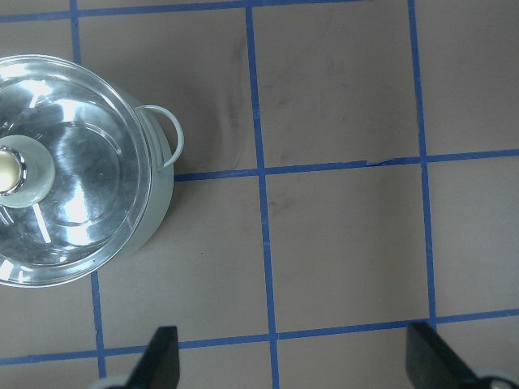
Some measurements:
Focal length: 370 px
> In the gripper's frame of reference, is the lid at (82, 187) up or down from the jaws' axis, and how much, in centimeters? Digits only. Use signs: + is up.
3.7
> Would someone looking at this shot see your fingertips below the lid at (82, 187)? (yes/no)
Yes
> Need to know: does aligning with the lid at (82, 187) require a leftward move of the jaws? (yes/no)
Yes
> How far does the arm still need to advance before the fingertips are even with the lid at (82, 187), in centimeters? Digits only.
32.8
